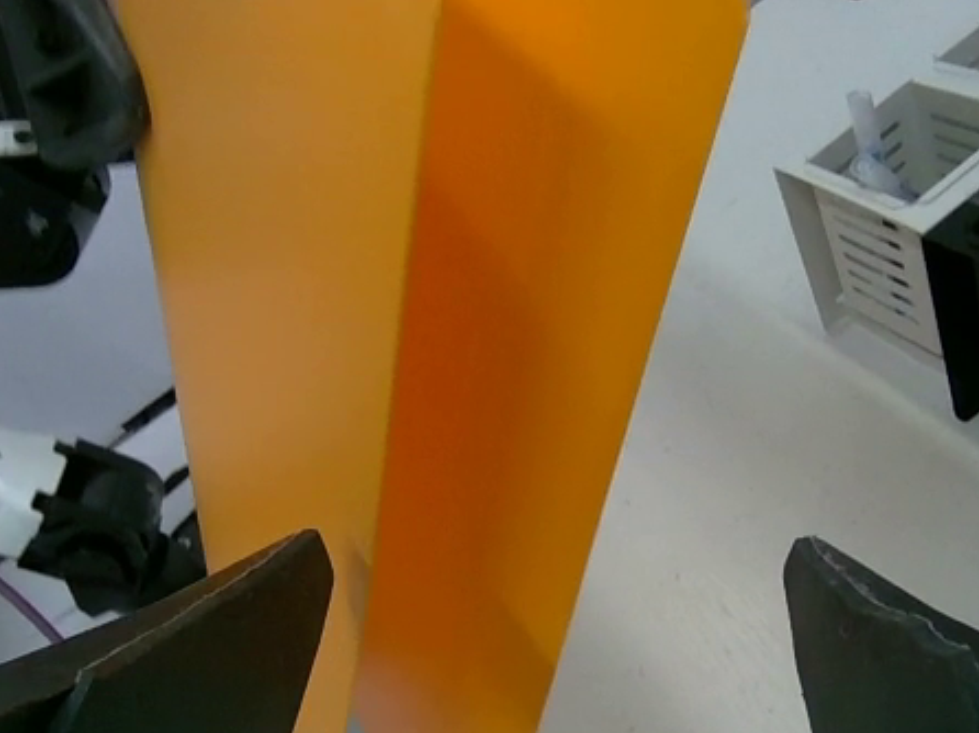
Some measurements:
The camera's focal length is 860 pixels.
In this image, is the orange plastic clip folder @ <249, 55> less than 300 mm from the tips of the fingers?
yes
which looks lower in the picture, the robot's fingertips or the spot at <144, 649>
the spot at <144, 649>
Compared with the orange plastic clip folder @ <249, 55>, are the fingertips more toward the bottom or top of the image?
bottom
